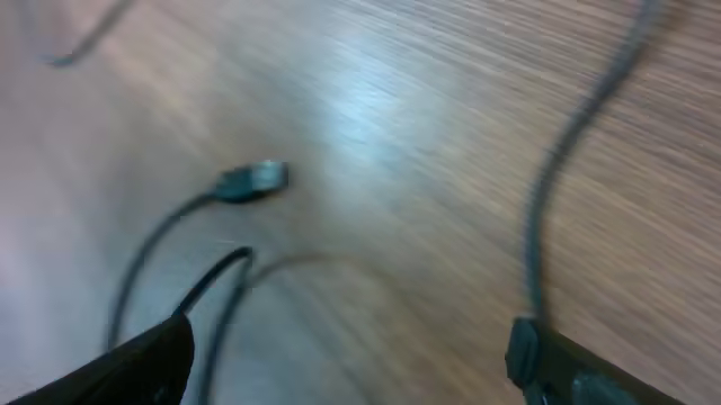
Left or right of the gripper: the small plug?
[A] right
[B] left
[B] left
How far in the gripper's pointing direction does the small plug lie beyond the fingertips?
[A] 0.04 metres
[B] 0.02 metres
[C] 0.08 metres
[C] 0.08 metres
